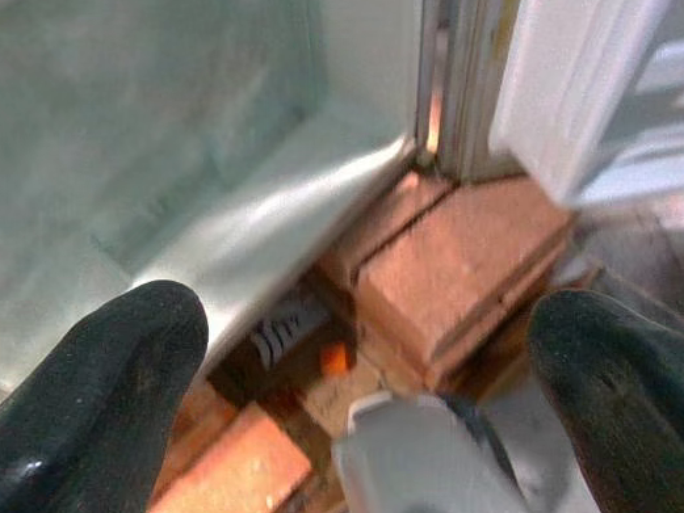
What distance separates the spot at pixel column 168, row 75 from the camera?
=> 35.5 centimeters
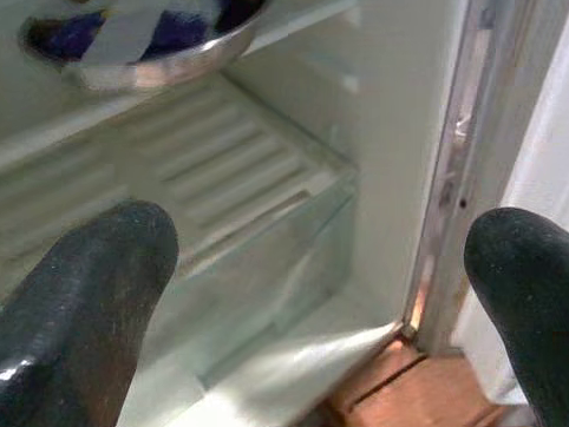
What distance separates the spot at pixel column 453, row 227 from the camera?
=> 46.9 centimeters
